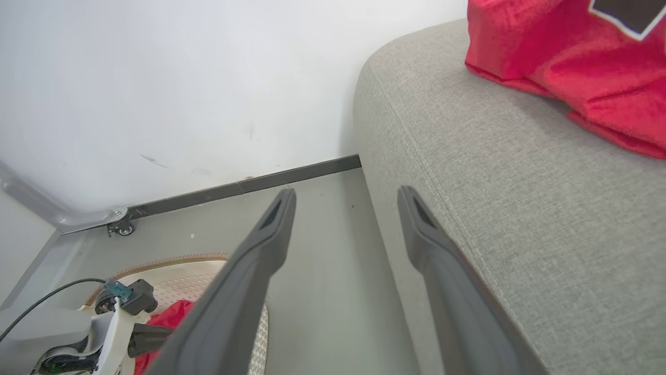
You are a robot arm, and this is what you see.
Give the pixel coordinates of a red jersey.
column 572, row 68
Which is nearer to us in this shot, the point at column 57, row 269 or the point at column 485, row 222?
the point at column 485, row 222
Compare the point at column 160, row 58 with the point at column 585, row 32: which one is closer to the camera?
the point at column 585, row 32
